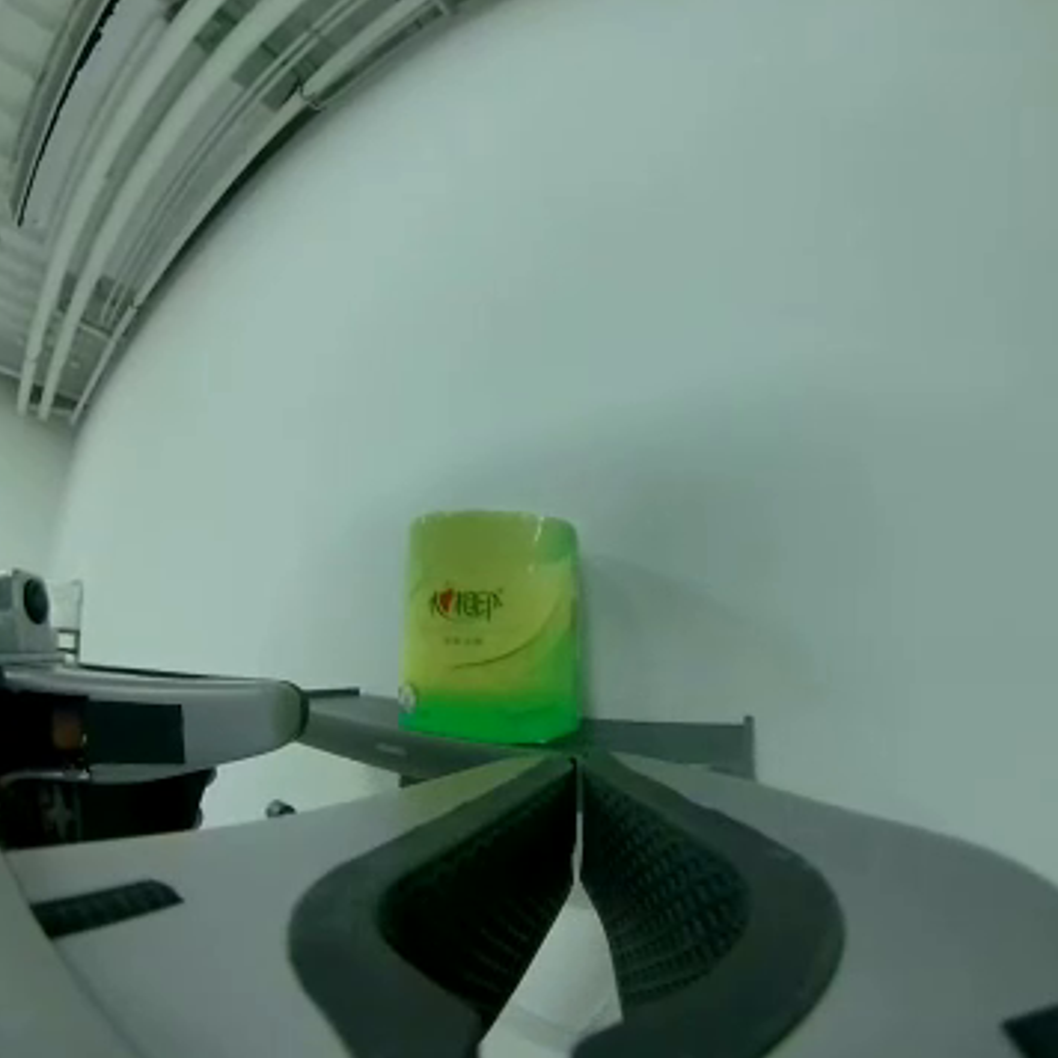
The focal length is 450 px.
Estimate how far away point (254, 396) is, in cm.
54.9
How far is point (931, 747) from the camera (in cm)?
17.3
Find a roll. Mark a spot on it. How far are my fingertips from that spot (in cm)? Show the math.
Where the fingertips would meet: at (556, 746), depth: about 10.7 cm
Roll: at (494, 628), depth: about 19.5 cm
Ahead = object depth - fingertip depth = 19.5 - 10.7 = 8.8 cm
Right of the fingertips: about -3.3 cm
Down from the fingertips: about -1.2 cm
Straight-line distance = sqrt(ahead^2 + right^2 + down^2) = sqrt(8.8^2 + (-3.3)^2 + (-1.2)^2) = 9.5 cm
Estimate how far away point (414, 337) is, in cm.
39.9
